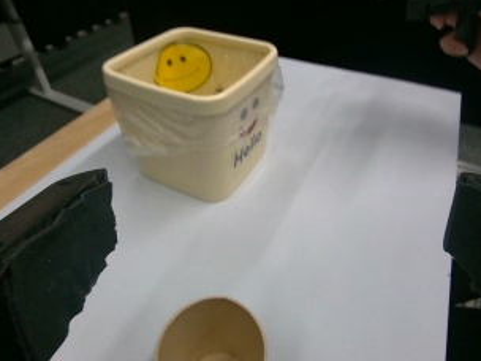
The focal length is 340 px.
The cream square bin at (193, 106) width? Around 198 mm
What depth would a depth sensor at the camera report for the cream square bin at (193, 106)? Around 327 mm
How far does the cream square bin at (193, 106) sit from the brown paper cup at (209, 333)? Around 200 mm
